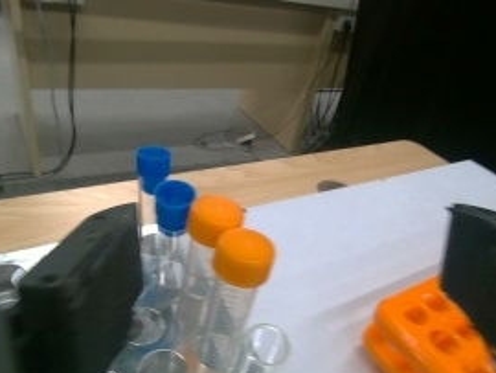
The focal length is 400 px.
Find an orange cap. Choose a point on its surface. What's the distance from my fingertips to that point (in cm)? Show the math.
Where the fingertips would meet: pixel (286, 227), depth ≈ 11.2 cm
Orange cap: pixel (245, 254), depth ≈ 13.4 cm
Ahead = object depth - fingertip depth = 13.4 - 11.2 = 2.2 cm
Right of the fingertips ≈ -1.2 cm
Down from the fingertips ≈ 0.9 cm
Straight-line distance = √(ahead² + right² + down²) = √(2.2² + (-1.2)² + 0.9²) = 2.7 cm
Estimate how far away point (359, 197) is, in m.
0.44
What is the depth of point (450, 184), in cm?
50.4
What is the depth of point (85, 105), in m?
2.03
